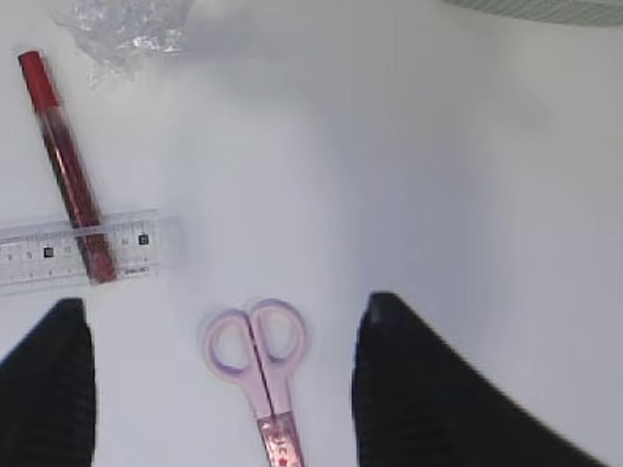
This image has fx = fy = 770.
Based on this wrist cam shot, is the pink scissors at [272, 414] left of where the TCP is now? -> nope
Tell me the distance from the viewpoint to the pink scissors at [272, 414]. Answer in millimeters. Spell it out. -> three hundred ninety-two millimetres
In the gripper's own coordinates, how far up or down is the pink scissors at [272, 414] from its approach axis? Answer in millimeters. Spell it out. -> down by two hundred eight millimetres
